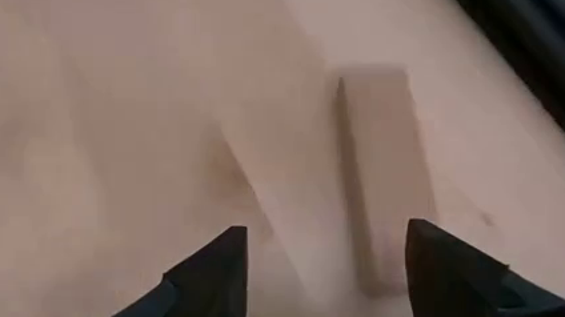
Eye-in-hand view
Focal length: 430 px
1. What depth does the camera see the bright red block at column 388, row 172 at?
No bright red block in view
2. Give the pixel coordinates of a tan block.
column 383, row 181
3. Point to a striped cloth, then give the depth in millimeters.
Striped cloth not found
4. At what distance from the camera does the surface at column 400, row 139 appear?
About 147 millimeters
